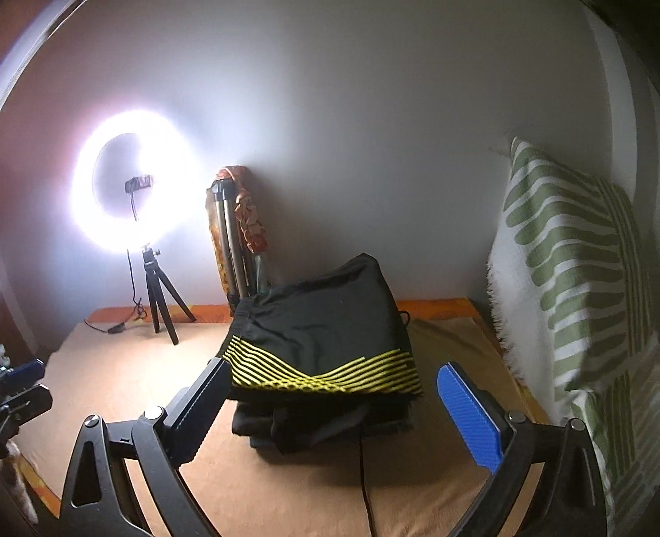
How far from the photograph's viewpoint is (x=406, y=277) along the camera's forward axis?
1.912ft

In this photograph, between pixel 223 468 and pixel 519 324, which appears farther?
pixel 519 324

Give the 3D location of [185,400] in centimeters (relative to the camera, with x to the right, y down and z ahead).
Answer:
(-5.1, 4.3, 7.2)

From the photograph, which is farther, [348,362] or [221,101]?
[221,101]

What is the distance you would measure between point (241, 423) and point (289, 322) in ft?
0.525

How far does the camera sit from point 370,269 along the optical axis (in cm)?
38.6

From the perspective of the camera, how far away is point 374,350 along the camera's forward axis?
29.1 cm

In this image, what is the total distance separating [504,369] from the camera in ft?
1.233

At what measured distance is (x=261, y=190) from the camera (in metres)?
0.472

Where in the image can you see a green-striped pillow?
(577, 281)

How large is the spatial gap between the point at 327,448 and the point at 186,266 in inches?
20.32

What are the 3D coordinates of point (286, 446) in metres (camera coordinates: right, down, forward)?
(-0.051, 0.195, 0.246)

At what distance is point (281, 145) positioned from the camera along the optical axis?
1.412 feet

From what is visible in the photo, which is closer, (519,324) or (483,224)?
(519,324)

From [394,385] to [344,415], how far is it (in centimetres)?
6.5

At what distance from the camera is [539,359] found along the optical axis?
322mm

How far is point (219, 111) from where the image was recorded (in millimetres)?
385

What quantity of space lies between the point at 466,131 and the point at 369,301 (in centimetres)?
41.5
